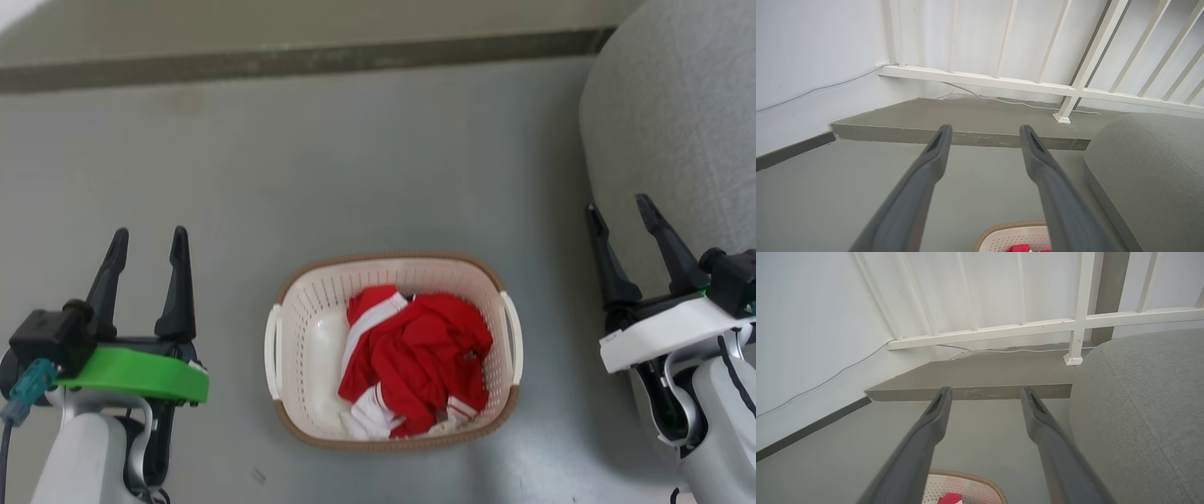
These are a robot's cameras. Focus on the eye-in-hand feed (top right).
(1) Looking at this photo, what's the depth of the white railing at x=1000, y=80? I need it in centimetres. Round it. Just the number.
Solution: 71
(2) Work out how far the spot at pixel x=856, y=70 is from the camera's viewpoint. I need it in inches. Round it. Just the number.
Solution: 23
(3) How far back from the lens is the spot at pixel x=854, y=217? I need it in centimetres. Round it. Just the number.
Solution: 44
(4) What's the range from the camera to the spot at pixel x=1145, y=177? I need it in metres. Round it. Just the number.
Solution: 0.41
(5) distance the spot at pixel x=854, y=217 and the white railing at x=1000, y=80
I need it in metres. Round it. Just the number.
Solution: 0.65
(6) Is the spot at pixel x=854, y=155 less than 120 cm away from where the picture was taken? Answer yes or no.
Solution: Yes
